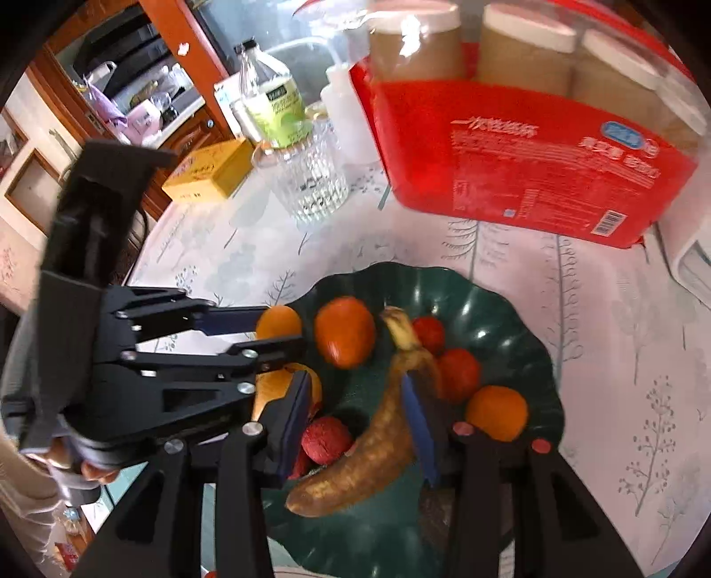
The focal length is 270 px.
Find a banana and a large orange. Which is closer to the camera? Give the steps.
Banana: pixel (377, 445), depth ~ 13.4 cm
Large orange: pixel (344, 331), depth ~ 16.4 cm
Depths: 13.4 < 16.4
Answer: banana
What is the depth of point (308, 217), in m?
0.284
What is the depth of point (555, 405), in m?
0.133
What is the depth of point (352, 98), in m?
0.225
